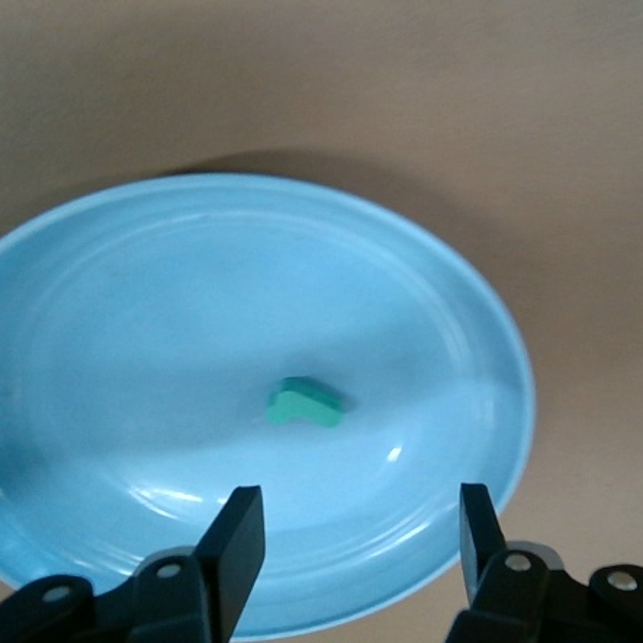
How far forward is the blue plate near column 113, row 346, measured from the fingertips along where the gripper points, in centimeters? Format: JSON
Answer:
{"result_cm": 2}
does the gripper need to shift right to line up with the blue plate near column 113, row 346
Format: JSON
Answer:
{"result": false}
